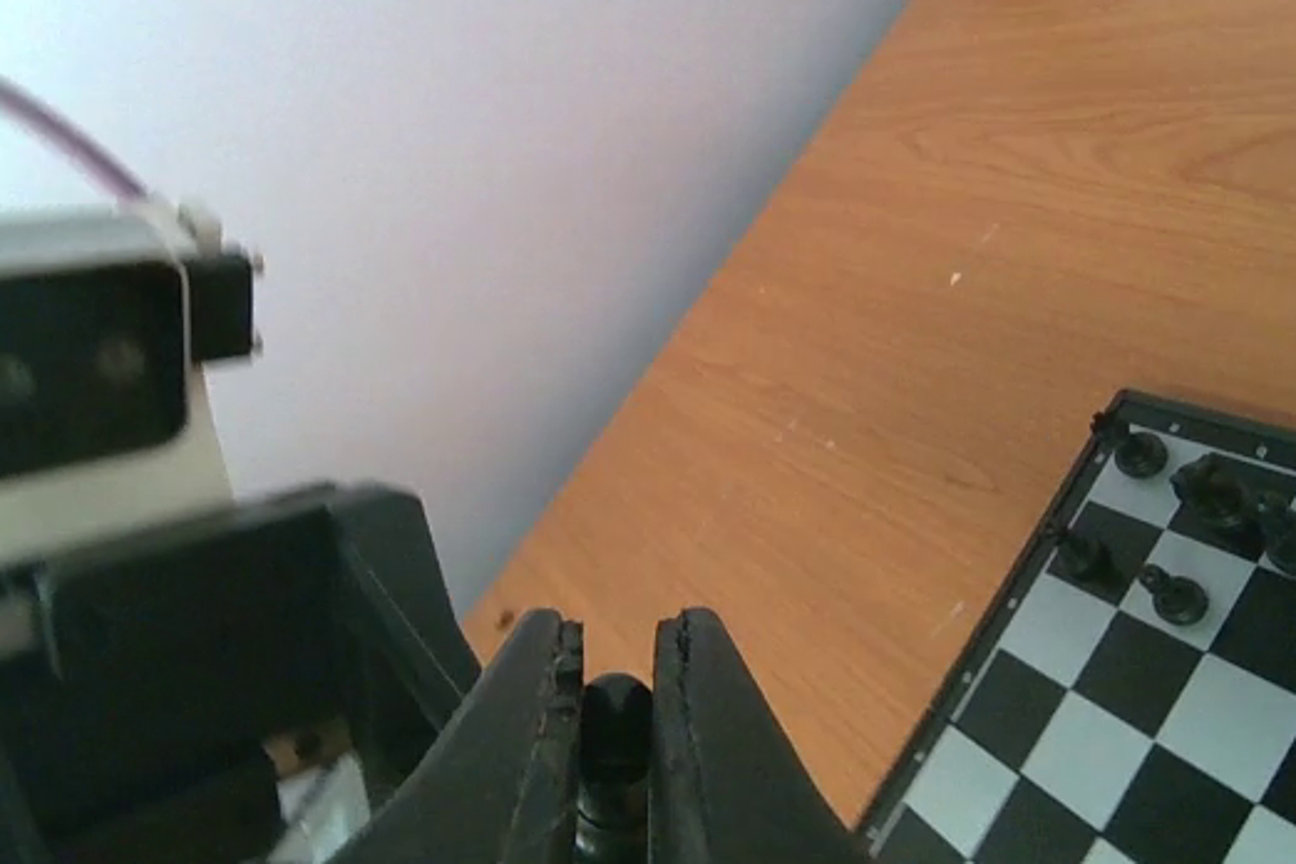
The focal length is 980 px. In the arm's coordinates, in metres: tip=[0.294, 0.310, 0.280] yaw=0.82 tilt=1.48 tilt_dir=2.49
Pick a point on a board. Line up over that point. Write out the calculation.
Board: pixel (1118, 763)
Spot straight below the gripper: (627, 649)
Gap right in the image ≈ -0.044 m (measured parallel to the ground, though from here the point appears right of the landing spot)
Gap up in the image ≈ 0.104 m (measured parallel to the ground, though from here the point appears below the landing spot)
Image right, in the arm's axes = (cos(yaw), sin(yaw)) = (cos(0.82), sin(0.82)) = (0.682, 0.731)
Image up, in the arm's axes = (-sin(yaw), cos(yaw)) = (-0.731, 0.682)
Move = gap right · image right + gap up · image up = -0.044 · (0.682, 0.731) + 0.104 · (-0.731, 0.682) = (-0.106, 0.039) m
New position = tip + move = (0.294, 0.310) + (-0.106, 0.039) = (0.188, 0.349) m
Length of the move = √((-0.106)² + 0.039²) = 0.113 m
Lined up before moving (within 0.02 m)? 0.113 ≥ 0.02, so no
